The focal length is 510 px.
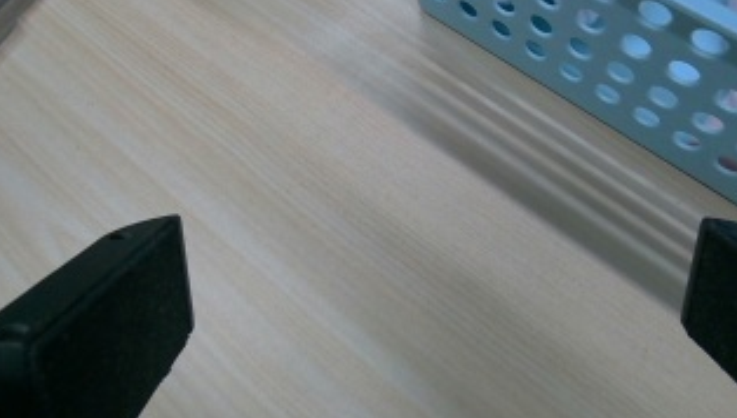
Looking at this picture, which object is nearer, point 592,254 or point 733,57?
point 733,57

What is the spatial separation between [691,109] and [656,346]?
0.264 feet

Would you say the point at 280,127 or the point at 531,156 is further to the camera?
the point at 280,127

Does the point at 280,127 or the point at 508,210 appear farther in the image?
the point at 280,127

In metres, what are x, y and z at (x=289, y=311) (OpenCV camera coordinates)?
(-0.029, 0.039, 0.195)

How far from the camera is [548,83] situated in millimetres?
195

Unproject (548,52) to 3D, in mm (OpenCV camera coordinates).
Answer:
(64, -55, 177)

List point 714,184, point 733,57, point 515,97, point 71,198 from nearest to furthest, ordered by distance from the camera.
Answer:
1. point 733,57
2. point 714,184
3. point 515,97
4. point 71,198

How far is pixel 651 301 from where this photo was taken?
0.574ft

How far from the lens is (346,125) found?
0.212 m

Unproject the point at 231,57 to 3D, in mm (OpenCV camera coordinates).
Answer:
(-61, -68, 230)

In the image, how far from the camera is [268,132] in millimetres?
217

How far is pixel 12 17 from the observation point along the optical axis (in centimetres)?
25.7

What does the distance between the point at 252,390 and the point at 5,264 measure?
0.401 ft

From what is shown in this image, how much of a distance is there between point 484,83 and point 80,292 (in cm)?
17.6

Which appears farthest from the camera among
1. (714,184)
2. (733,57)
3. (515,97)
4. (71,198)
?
(71,198)

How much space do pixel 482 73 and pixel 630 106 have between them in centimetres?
6.1

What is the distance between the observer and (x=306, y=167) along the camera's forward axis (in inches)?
8.25

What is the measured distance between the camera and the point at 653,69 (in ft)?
0.480

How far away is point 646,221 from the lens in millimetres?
182

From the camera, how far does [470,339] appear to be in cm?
18.2

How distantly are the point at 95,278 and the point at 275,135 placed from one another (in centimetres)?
15.3

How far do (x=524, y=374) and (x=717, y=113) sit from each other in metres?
0.103
